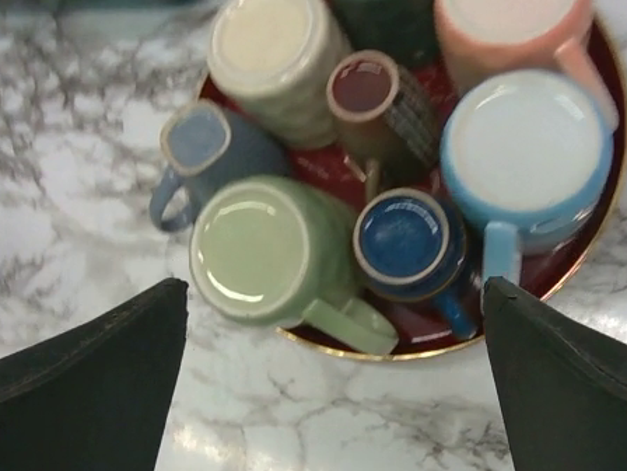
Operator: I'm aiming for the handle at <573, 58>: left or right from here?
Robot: I'd say right.
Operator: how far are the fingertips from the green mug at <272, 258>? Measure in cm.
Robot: 14.1cm.
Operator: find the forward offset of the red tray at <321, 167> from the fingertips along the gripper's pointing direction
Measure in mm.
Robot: Something like 203mm.
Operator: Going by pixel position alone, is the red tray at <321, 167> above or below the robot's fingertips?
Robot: The red tray at <321, 167> appears above the robot's fingertips in the frame.
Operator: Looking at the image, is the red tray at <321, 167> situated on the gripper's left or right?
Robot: I'd say left.
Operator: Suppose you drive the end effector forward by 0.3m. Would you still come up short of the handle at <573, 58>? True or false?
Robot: False
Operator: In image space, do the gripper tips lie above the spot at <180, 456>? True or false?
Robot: True.
